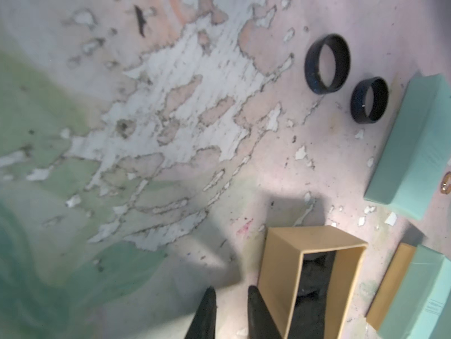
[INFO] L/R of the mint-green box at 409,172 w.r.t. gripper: right
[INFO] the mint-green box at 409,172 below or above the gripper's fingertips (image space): above
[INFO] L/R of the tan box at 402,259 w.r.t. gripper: right
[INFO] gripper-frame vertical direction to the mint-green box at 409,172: up
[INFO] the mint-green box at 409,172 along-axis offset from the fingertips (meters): 0.042
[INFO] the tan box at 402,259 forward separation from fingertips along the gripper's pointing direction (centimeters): 5.5
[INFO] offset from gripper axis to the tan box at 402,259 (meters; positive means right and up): 0.147, -0.041
